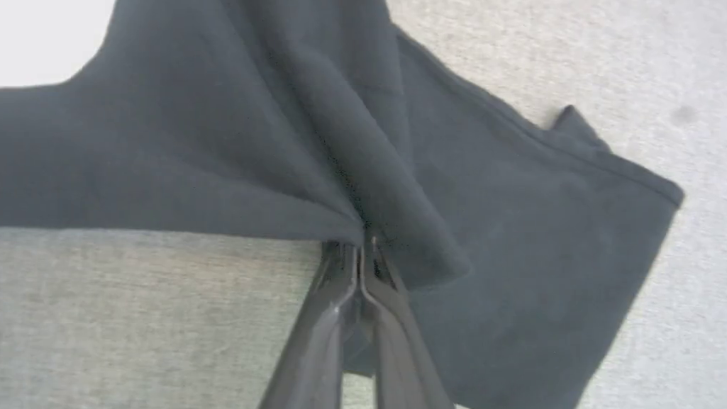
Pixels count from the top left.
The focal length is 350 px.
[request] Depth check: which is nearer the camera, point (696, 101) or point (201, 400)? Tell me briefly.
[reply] Going with point (201, 400).
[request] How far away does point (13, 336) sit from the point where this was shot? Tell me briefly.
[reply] Its depth is about 9cm.
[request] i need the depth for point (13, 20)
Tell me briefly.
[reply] The camera is 10cm from point (13, 20).
